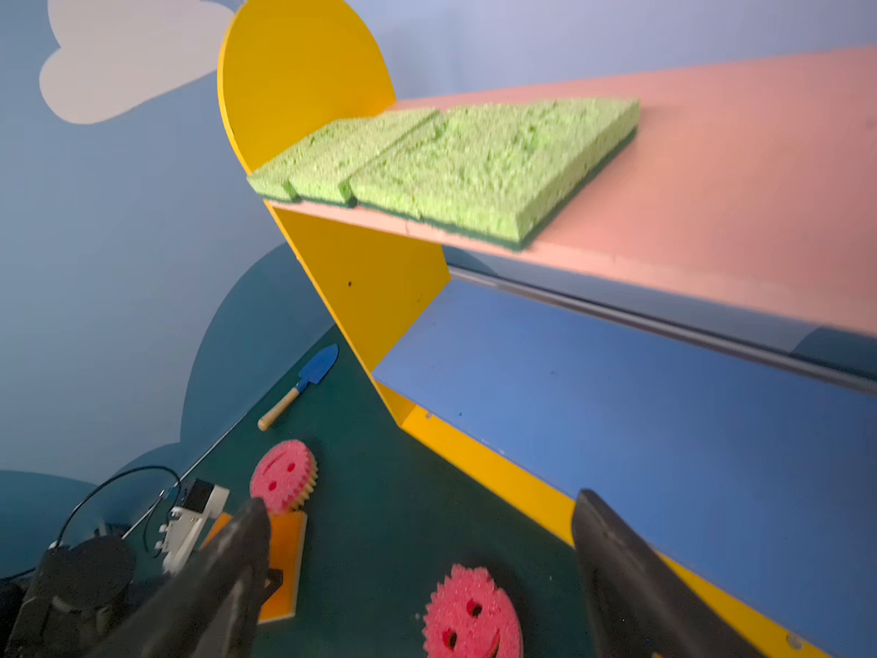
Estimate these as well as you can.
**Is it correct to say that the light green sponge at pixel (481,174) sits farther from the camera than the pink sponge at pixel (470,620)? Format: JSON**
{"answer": "no"}

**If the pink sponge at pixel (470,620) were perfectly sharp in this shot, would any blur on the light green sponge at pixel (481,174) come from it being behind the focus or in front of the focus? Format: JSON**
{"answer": "in front of the focus"}

